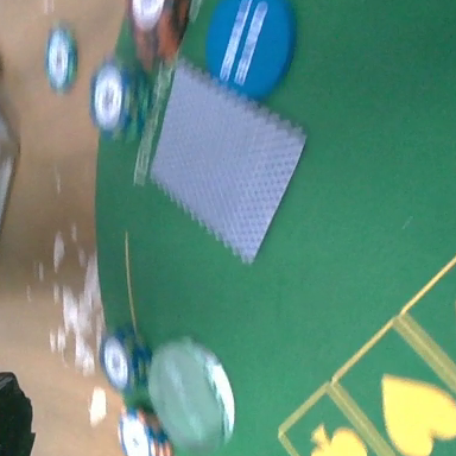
Tell me whether the hand should shift up or down, as the wrist camera sees it, to point at the smooth blue small-blind token located at (252,26).
up
Estimate the left/right move needed to align the gripper with the smooth blue small-blind token located at (252,26). (in inches)
right by 0.1
Forward distance along the tool axis, fingertips to the smooth blue small-blind token located at (252,26)? (in inches)
5.5
